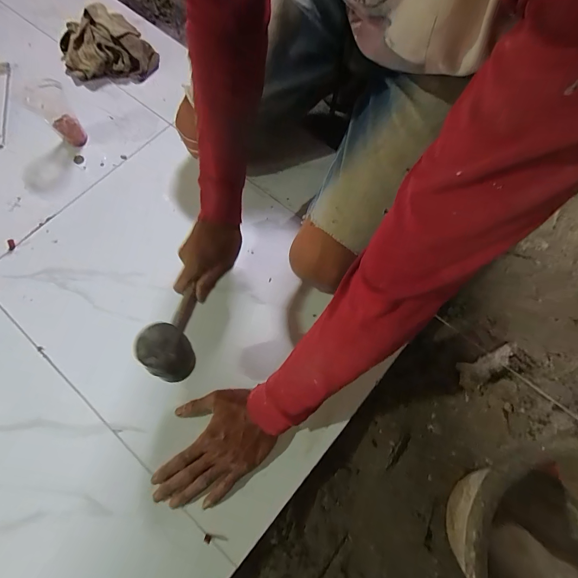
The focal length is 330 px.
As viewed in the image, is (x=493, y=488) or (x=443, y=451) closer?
(x=493, y=488)

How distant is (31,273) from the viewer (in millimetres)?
544

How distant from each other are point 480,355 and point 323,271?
326 mm

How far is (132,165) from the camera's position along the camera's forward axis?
0.620 metres

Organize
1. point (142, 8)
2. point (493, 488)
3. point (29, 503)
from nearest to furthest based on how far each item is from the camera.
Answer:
1. point (493, 488)
2. point (29, 503)
3. point (142, 8)

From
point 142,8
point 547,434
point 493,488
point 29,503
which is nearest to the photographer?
point 493,488

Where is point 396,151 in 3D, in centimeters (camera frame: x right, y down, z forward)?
(13.3, -17.1, 40.8)

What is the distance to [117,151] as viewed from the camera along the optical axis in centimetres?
62.0

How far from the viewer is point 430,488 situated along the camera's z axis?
481mm

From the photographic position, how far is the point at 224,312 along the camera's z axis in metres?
0.522

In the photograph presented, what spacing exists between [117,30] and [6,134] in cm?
29.9

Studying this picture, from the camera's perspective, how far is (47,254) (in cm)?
55.3

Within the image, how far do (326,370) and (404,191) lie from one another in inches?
7.02

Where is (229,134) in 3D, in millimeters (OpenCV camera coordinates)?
(-75, -193, 409)

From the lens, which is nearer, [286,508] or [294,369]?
[294,369]

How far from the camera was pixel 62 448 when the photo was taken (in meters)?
0.480

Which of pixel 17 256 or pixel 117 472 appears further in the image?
pixel 17 256

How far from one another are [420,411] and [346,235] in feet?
1.005

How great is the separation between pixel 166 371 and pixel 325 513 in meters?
0.319

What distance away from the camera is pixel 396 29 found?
270mm

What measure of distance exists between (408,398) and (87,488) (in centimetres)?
48.2

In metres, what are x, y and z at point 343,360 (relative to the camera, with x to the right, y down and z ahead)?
(0.049, 0.065, 0.294)

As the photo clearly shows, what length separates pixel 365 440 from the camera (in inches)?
19.74
